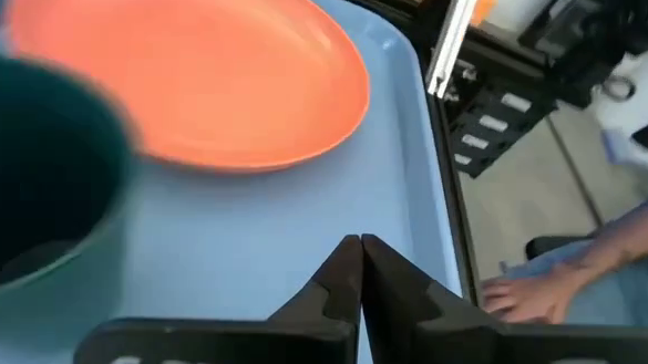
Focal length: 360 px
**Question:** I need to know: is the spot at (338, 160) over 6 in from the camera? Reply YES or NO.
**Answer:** YES

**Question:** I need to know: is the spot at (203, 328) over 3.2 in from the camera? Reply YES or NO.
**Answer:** NO

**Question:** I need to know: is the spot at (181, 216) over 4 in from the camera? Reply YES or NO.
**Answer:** YES

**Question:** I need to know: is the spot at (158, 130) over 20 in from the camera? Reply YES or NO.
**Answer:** NO

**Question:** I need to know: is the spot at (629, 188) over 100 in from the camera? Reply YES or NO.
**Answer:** NO

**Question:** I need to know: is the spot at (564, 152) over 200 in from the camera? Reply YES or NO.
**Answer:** NO

